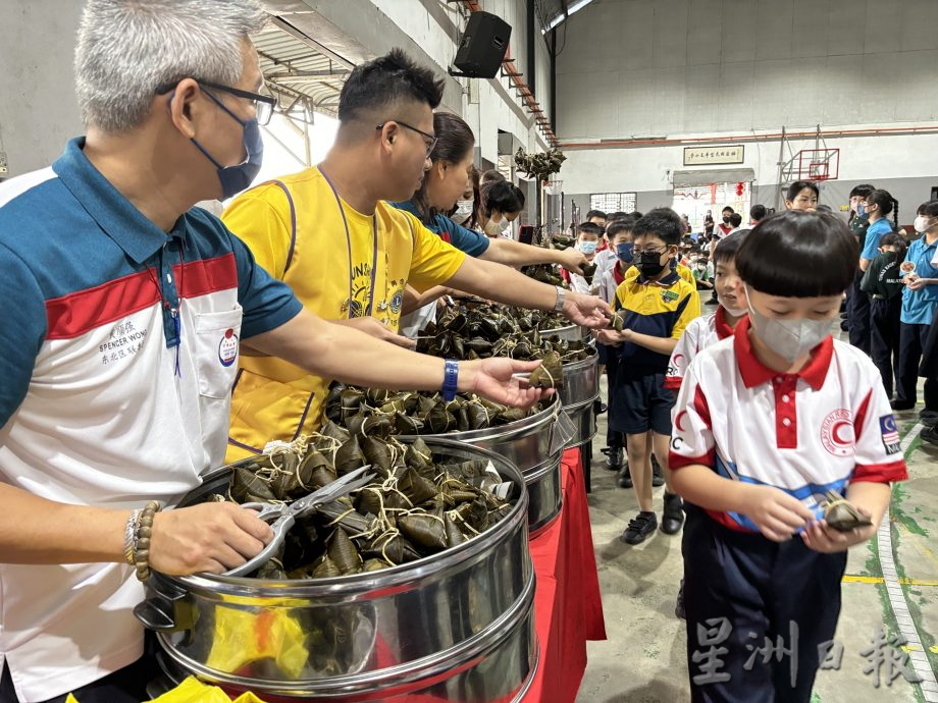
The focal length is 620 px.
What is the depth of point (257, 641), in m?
0.734
